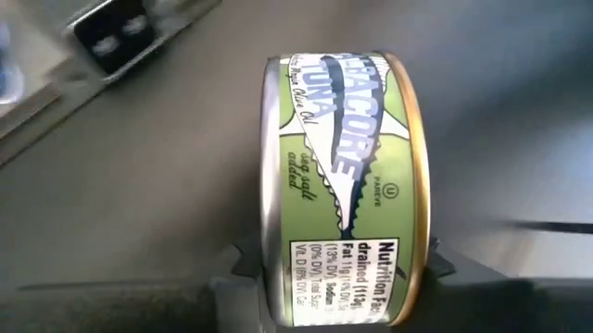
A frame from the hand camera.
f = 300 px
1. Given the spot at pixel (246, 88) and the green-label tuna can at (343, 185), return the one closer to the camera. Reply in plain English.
The green-label tuna can at (343, 185) sits closer.
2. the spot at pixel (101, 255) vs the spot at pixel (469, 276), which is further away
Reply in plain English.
The spot at pixel (101, 255).
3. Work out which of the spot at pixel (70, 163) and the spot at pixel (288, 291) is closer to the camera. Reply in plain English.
Looks like the spot at pixel (288, 291).
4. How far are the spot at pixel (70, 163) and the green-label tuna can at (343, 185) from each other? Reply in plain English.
Around 16.0 cm.
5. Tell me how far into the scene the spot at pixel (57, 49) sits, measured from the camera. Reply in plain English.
Around 15.9 cm.
